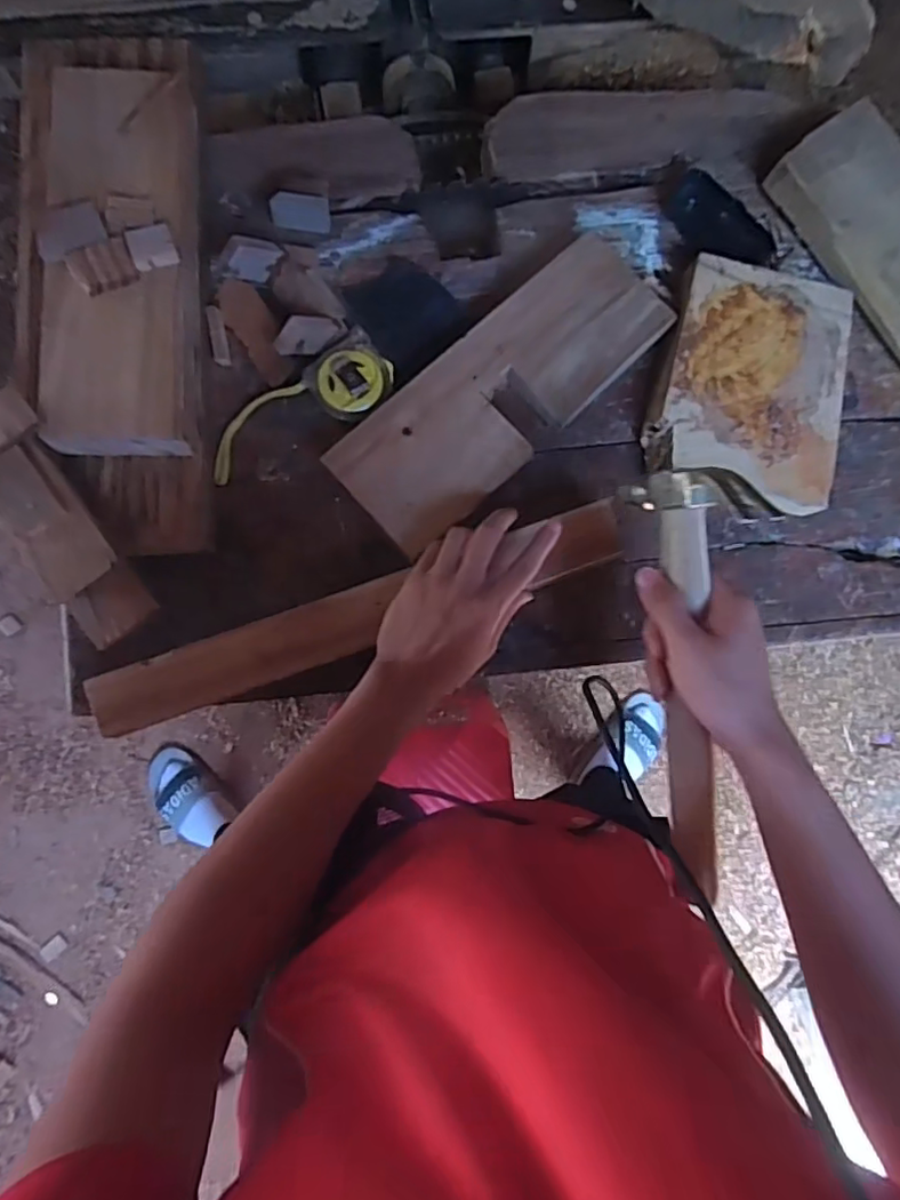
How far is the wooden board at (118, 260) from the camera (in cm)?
53.3
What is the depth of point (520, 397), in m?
0.579
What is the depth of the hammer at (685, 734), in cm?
47.1
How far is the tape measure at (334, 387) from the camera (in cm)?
58.6
